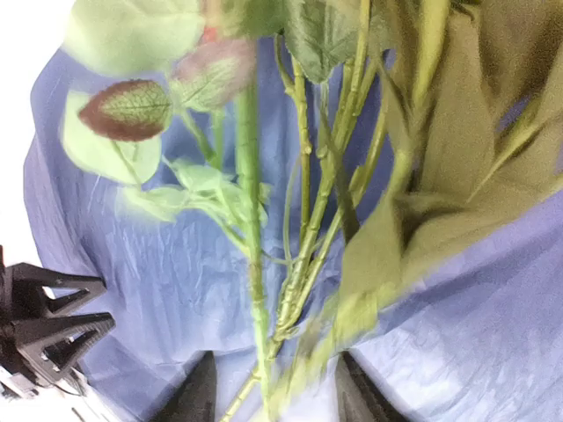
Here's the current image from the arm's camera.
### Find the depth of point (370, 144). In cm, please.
9.6 centimetres.

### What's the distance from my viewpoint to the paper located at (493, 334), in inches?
3.5 inches.

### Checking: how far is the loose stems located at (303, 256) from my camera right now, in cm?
12.0 centimetres.

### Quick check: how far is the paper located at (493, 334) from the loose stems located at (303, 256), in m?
0.084 metres.

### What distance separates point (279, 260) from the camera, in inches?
5.0 inches.

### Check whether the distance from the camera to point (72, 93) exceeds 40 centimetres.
No.

